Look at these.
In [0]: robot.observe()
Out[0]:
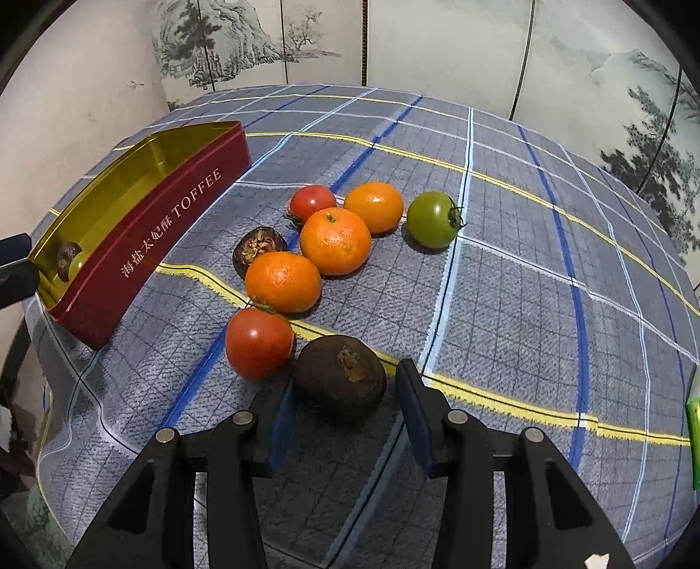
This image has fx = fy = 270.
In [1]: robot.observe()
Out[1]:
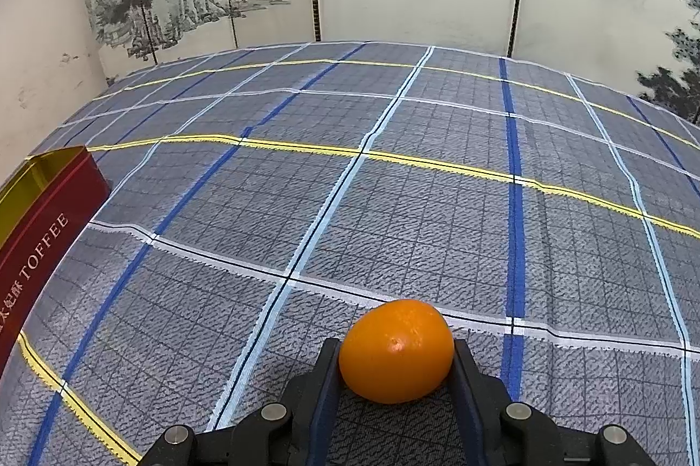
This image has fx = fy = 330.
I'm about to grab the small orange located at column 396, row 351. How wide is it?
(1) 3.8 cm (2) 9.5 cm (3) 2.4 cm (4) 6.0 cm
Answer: 1
